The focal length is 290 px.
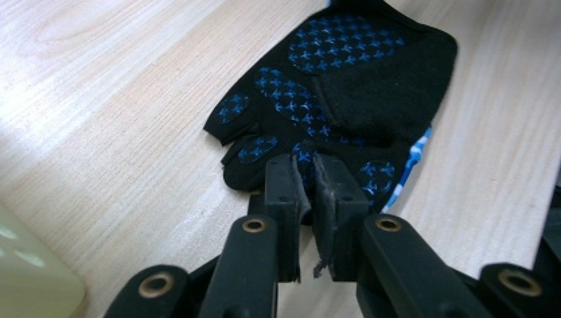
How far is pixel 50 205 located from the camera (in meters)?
0.118

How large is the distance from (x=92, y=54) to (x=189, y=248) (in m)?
0.125

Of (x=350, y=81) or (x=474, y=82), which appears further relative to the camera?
(x=474, y=82)

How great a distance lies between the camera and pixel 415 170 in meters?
0.124

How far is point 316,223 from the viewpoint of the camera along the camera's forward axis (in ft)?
0.288

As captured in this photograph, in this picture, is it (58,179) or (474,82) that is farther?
(474,82)

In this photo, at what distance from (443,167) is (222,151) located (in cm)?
9.5

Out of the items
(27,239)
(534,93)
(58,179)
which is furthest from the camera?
(534,93)

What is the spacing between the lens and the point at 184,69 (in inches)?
6.04

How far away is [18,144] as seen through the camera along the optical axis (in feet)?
0.430

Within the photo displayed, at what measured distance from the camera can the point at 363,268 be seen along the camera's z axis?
0.068 m

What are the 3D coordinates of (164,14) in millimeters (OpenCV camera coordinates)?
(-71, -88, 175)

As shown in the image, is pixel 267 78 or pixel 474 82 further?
pixel 474 82

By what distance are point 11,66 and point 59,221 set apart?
102mm

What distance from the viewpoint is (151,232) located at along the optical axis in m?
0.113

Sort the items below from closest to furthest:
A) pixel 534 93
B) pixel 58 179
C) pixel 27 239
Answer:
pixel 27 239 → pixel 58 179 → pixel 534 93

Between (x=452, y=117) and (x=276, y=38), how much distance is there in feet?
0.331

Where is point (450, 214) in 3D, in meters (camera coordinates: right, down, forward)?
(0.067, 0.022, 0.115)

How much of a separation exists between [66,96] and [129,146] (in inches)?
1.94

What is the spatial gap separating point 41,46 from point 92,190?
0.104 meters

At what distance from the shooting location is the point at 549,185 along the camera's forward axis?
121mm

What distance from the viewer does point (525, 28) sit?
166 millimetres

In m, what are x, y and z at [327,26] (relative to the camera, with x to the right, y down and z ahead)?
(0.024, -0.068, 0.148)
